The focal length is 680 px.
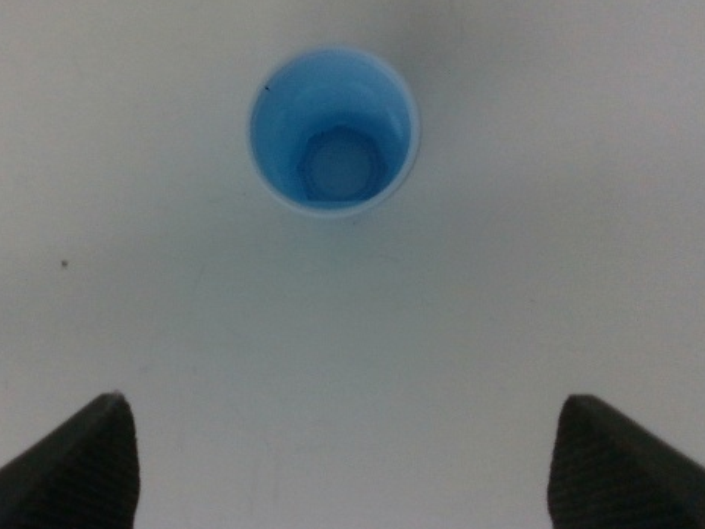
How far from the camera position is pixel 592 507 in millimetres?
106

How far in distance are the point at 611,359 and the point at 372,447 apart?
4.83 inches

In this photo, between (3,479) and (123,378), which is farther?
(123,378)

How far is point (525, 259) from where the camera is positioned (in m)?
0.35

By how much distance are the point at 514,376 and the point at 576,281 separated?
0.183 feet

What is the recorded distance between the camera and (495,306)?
347 millimetres

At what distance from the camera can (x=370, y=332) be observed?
34.7cm

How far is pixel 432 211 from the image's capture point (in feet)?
1.16

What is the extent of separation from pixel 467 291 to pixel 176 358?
0.15 metres

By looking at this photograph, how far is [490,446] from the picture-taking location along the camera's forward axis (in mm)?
339

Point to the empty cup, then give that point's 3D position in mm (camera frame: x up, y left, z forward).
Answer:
(334, 134), at (66, 9, 349)

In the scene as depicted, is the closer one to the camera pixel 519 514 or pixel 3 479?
pixel 3 479

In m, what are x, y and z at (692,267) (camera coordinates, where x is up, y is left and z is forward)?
(-0.002, -0.162, 0.345)

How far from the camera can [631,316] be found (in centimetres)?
34.4

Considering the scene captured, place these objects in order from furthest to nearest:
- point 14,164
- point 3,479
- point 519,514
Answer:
point 14,164, point 519,514, point 3,479

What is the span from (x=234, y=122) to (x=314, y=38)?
0.06 m

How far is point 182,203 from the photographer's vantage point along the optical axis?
0.36 metres

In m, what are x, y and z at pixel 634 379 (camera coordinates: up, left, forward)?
(-0.055, -0.134, 0.340)
